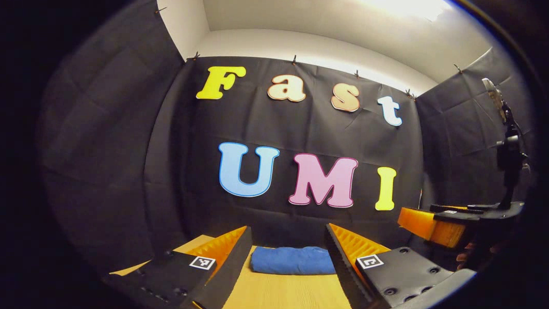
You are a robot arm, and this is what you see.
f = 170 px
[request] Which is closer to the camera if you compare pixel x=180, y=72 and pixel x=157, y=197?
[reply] Pixel x=157, y=197
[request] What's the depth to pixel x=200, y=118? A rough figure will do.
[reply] 91 centimeters
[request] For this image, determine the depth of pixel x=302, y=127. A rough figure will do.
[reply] 90 centimeters
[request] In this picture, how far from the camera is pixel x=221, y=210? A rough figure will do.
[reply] 80 centimeters
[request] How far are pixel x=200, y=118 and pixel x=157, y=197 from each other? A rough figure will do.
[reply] 60 centimeters
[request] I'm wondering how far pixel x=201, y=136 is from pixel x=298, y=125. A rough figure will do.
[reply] 56 centimeters
